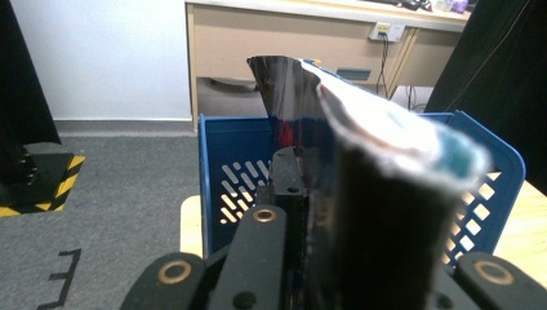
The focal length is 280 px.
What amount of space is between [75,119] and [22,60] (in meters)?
0.483

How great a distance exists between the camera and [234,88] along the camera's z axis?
2.011 m

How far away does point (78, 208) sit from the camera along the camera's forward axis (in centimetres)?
114.7

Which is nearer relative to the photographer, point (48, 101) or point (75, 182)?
point (75, 182)

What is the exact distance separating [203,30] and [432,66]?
138.1cm

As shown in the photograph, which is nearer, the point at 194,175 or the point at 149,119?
the point at 194,175

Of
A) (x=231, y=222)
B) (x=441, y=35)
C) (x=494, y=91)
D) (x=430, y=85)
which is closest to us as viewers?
(x=231, y=222)

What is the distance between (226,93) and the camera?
1947 millimetres

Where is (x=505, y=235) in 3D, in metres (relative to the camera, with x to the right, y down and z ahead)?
(0.441, 0.154, 0.526)

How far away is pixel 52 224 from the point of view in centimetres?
107.9

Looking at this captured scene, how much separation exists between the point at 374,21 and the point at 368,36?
0.091 meters

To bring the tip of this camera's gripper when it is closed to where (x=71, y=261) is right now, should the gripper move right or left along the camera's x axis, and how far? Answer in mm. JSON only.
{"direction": "left", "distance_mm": 725}

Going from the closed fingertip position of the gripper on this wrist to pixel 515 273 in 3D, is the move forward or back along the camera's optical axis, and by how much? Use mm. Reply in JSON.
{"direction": "back", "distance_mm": 55}

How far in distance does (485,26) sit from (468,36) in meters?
0.083

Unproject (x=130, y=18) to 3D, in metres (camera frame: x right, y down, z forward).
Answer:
(-0.632, -0.604, 1.235)

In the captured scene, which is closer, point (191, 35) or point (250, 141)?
point (250, 141)

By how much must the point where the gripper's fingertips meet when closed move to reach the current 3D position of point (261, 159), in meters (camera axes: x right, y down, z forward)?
(-0.021, -0.002, 0.139)

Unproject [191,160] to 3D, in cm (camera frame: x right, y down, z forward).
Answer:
(-42.5, 3.4, 146.5)

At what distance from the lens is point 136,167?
1.369 metres

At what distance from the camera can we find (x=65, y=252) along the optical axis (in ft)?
3.292

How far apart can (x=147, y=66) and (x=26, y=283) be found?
1.000 metres

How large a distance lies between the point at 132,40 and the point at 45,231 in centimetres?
88.3

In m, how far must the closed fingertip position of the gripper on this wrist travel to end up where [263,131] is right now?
0.122

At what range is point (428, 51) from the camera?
5.371ft

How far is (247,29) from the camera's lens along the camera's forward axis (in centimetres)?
135.8

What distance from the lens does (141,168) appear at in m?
1.370

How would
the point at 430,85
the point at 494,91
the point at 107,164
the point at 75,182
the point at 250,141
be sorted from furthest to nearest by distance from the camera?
the point at 430,85 → the point at 494,91 → the point at 107,164 → the point at 75,182 → the point at 250,141
